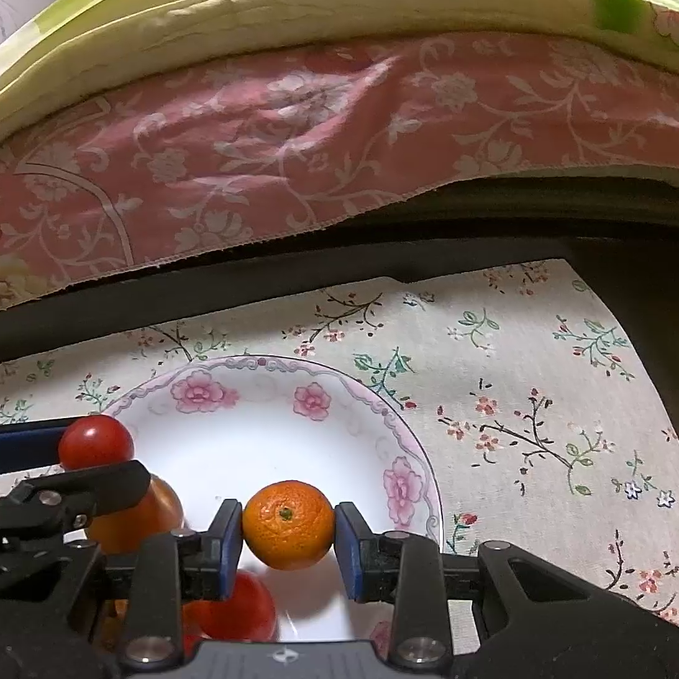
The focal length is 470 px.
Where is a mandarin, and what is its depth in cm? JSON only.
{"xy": [287, 525], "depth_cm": 12.9}
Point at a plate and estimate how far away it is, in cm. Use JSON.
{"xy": [255, 378], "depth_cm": 21.5}
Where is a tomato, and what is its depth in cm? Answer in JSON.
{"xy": [96, 443], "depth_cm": 15.3}
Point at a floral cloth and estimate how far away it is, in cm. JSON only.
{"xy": [529, 409], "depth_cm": 19.5}
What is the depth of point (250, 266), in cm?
25.7
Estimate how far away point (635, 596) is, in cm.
12.8
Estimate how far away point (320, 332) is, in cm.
25.3
